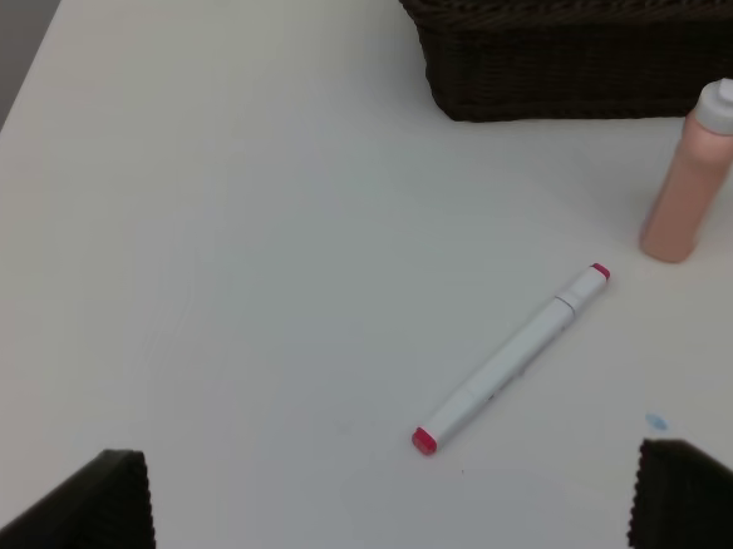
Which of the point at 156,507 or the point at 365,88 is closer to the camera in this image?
the point at 156,507

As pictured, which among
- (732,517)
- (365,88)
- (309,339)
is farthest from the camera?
(365,88)

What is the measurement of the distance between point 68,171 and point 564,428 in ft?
1.14

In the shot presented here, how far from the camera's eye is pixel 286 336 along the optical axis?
1.346 ft

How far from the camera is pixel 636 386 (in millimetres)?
381

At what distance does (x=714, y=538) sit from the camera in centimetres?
9.7

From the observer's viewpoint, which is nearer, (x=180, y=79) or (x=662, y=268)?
(x=662, y=268)

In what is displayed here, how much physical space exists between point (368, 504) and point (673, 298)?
0.656 ft

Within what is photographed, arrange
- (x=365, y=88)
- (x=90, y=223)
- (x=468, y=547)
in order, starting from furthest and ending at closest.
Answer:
1. (x=365, y=88)
2. (x=90, y=223)
3. (x=468, y=547)

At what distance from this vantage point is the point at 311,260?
44.3 centimetres

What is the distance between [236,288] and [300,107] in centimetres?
16.2

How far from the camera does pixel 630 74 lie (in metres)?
0.46

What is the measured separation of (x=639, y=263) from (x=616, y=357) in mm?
67

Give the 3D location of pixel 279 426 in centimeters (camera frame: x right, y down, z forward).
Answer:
(-4.3, 7.5, 37.6)

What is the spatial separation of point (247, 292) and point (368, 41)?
0.25 metres

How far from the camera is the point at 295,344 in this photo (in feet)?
1.33

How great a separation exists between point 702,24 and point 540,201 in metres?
0.13

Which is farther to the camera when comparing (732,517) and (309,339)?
(309,339)

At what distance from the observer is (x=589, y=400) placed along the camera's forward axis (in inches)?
14.84

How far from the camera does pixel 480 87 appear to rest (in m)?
0.48

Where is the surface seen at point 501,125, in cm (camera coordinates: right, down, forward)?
(9.0, -9.9, 50.9)

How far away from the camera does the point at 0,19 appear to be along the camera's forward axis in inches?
31.15

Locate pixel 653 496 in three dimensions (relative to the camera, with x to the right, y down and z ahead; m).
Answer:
(0.043, 0.033, 0.114)
